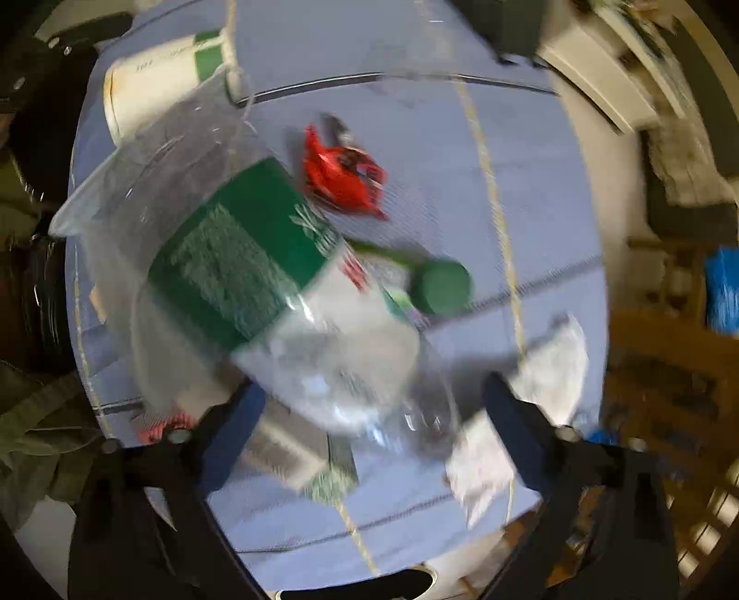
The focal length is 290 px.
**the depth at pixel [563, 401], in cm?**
21.2 centimetres

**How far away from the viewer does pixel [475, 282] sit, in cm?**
18.1 centimetres

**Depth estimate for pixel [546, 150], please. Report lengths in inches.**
7.2 inches

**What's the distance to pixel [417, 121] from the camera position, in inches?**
6.3 inches

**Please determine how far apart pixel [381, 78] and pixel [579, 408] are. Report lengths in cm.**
35.0 centimetres

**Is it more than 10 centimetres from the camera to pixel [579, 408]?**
yep

